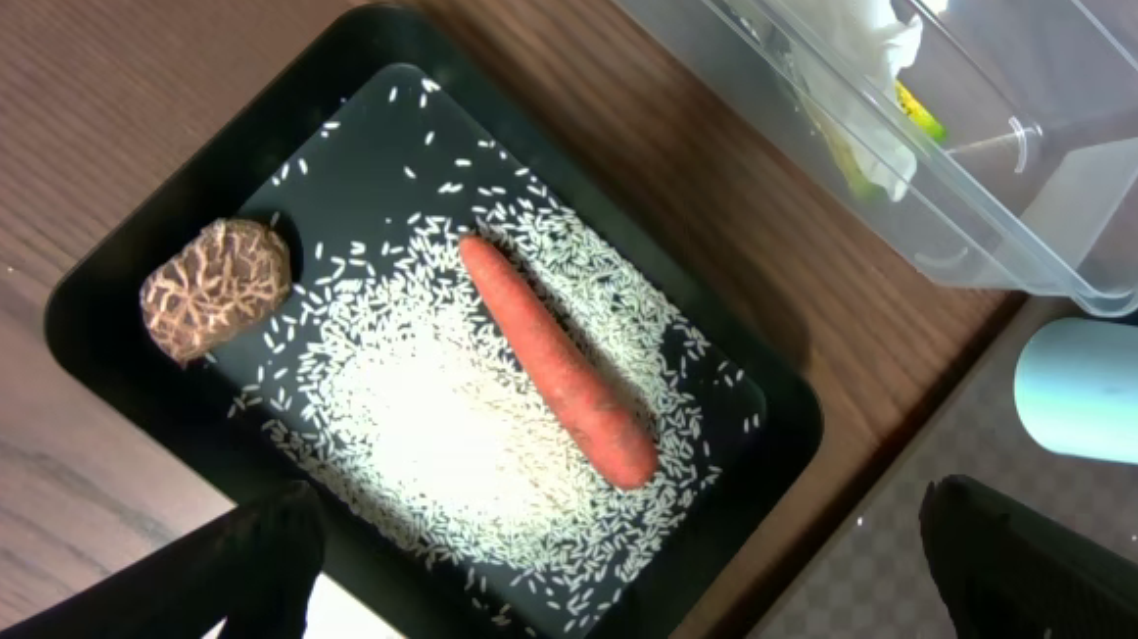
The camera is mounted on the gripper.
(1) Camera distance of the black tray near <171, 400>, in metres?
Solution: 0.265 m.
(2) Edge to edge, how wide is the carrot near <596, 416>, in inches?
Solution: 0.9 in.
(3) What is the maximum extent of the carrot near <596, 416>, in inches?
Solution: 5.4 in.
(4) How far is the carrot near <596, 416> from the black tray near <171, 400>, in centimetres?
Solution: 17.9 cm.
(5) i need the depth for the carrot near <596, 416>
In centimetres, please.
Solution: 27.7 cm.
